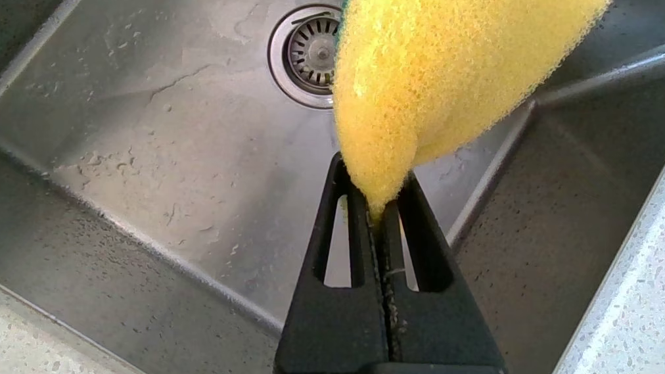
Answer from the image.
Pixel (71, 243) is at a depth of 314 mm.
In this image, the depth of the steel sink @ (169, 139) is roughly 413 mm.
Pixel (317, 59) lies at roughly 442 mm from the camera.
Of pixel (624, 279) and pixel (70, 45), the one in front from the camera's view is pixel (624, 279).
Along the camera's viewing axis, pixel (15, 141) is 391 mm out.
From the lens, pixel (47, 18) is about 408 mm away.
